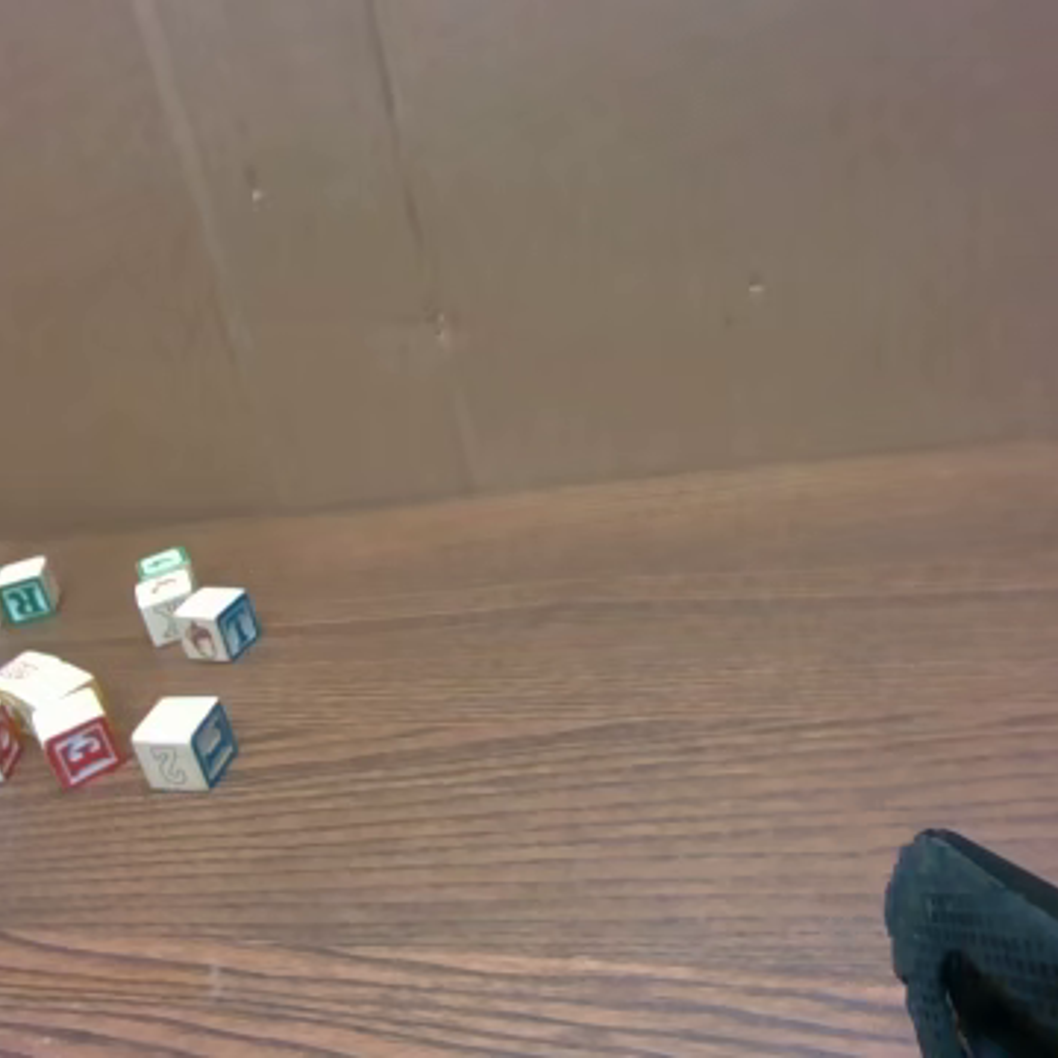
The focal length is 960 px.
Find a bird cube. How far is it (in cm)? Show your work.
Position in the image: (186, 747)
Endpoints: (133, 743), (236, 743)
Size in the image = 236 − 133 = 103 px
Physical size ≈ 4.5 cm
Depth = focal length × physical size ÷ size in the image = 960 × 4.5 ÷ 103 = 41.9 cm
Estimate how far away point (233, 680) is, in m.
0.504
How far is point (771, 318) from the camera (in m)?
0.567
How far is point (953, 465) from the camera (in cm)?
55.2
